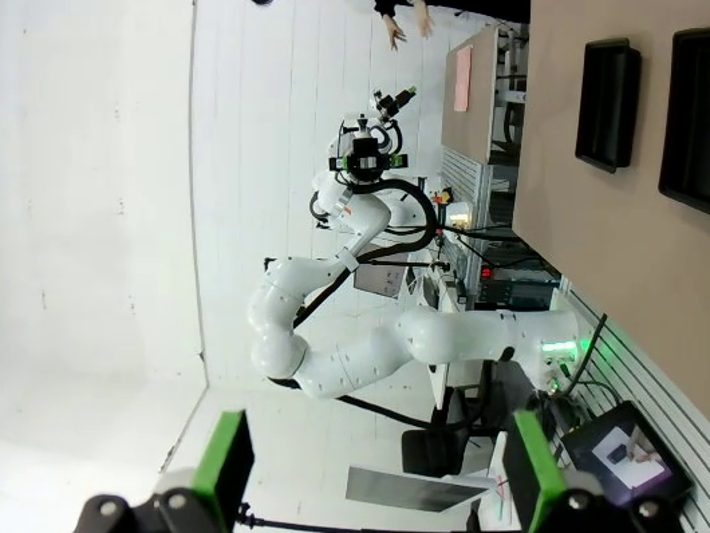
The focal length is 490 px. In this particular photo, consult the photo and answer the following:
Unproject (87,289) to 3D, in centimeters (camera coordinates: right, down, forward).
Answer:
(-222.6, 17.7, 356.4)

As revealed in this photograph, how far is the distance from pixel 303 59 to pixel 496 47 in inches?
72.68

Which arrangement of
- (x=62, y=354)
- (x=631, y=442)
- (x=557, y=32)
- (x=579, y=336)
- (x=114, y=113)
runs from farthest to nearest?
(x=62, y=354) > (x=114, y=113) > (x=579, y=336) > (x=557, y=32) > (x=631, y=442)

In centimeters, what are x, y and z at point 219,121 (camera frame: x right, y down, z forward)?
(-99.1, -106.0, 329.0)

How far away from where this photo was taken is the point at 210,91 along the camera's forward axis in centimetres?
322.4

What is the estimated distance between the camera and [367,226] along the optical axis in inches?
42.08

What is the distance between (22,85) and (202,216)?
1966 mm

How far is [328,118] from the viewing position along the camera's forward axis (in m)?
3.343

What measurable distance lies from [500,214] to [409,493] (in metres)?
1.631

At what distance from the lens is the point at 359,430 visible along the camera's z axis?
139.79 inches

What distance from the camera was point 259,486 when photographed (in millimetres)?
2881

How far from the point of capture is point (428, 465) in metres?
2.862

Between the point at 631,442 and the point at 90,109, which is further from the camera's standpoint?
the point at 90,109

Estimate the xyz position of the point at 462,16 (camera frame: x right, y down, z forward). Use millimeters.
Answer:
(792, -1881, 3199)

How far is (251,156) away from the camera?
3.377 m

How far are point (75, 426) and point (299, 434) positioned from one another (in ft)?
5.920

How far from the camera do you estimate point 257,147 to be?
3.366m

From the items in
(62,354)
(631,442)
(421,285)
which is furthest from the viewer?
(62,354)

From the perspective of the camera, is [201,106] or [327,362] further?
[201,106]

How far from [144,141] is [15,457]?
2.570 metres

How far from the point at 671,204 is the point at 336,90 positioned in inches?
121.81

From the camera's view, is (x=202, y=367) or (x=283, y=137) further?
(x=202, y=367)

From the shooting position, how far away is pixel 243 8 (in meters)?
3.067
